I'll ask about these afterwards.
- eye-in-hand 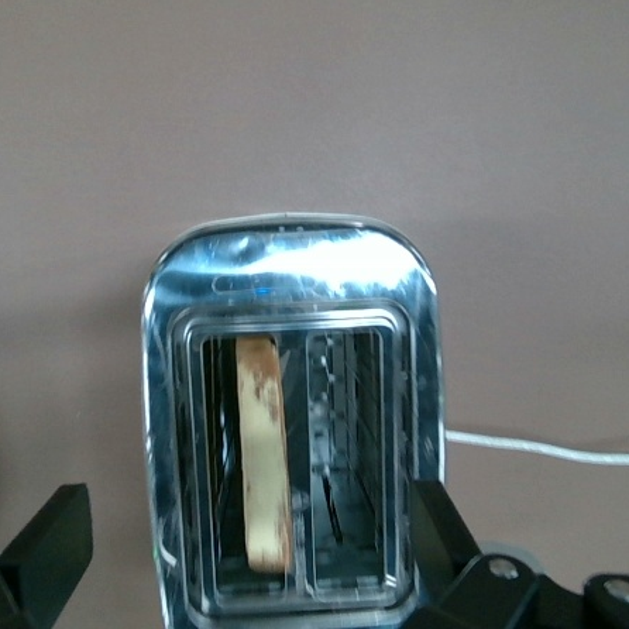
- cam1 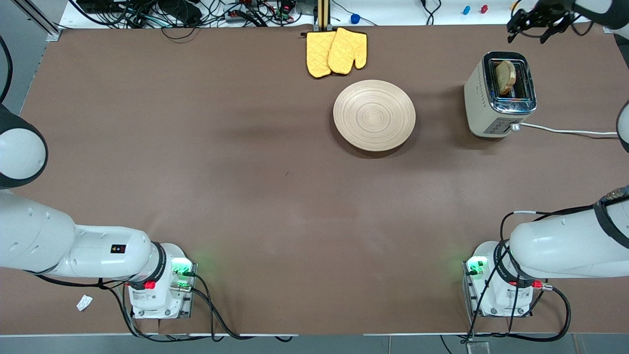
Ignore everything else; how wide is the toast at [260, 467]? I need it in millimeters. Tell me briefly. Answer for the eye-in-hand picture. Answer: Approximately 23 mm.
